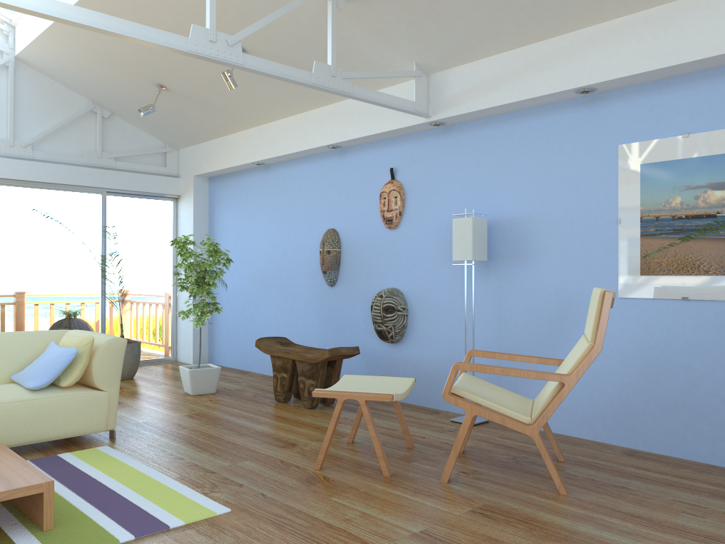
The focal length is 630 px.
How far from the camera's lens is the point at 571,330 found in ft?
13.5

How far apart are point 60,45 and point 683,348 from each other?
5785 mm

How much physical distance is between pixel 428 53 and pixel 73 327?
4.77 meters

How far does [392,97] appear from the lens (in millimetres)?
4484

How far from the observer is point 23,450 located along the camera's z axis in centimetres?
377

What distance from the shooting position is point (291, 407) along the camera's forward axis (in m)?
5.00

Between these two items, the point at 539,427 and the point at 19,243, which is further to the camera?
the point at 19,243

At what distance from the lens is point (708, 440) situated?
139 inches

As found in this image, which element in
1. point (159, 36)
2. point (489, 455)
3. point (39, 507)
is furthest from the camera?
point (489, 455)

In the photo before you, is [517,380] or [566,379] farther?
[517,380]

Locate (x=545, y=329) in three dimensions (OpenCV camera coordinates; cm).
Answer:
(123, 39, 426)

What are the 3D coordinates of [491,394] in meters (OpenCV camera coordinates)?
(0.71, 0.67, 3.48)

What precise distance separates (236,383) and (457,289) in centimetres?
249

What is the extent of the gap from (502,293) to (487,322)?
0.25 metres

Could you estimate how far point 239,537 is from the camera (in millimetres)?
2515

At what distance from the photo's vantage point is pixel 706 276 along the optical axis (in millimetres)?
3526

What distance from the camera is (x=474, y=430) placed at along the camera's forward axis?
426cm

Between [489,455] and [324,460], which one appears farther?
[489,455]

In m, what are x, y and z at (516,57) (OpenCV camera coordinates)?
(1.02, -1.42, 4.20)

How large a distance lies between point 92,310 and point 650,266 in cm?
568

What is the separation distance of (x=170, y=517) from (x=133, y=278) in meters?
5.07

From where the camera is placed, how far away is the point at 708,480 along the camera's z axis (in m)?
3.24

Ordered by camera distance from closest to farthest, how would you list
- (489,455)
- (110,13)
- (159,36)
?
(159,36)
(489,455)
(110,13)
